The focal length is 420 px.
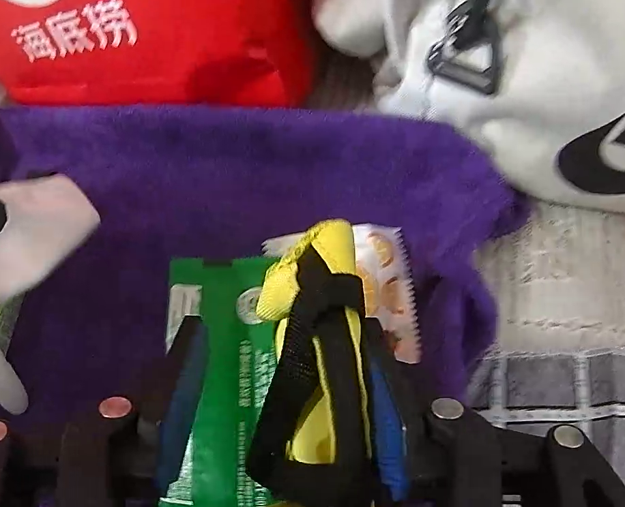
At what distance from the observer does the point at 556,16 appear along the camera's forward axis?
0.12m

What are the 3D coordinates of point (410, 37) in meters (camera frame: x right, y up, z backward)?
(0.045, 0.095, -0.166)

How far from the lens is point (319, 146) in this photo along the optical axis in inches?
7.74

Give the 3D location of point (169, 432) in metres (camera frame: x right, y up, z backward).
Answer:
(-0.028, -0.036, -0.075)

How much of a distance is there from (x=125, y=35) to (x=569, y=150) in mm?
220

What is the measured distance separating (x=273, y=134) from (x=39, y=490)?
179 millimetres

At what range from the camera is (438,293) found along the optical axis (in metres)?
0.15

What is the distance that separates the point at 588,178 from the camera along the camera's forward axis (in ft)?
0.53

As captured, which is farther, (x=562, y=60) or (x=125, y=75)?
(x=125, y=75)

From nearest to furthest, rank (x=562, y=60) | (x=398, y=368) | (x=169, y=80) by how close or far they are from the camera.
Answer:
(x=398, y=368) < (x=562, y=60) < (x=169, y=80)

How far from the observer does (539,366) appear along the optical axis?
15.7 centimetres

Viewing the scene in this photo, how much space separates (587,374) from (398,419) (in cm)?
12.8

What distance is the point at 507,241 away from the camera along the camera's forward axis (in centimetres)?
19.1

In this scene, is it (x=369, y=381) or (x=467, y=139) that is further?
(x=467, y=139)

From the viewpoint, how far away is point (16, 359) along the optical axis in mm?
184

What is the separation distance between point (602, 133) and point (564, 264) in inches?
2.64

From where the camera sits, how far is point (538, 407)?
14.9 centimetres

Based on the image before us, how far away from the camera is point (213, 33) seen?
0.565 ft

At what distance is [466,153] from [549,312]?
0.270ft

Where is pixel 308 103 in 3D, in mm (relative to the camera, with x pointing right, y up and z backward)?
(-1, 88, -238)

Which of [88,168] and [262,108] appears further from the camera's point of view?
[88,168]

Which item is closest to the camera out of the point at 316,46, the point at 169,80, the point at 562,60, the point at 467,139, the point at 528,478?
the point at 528,478
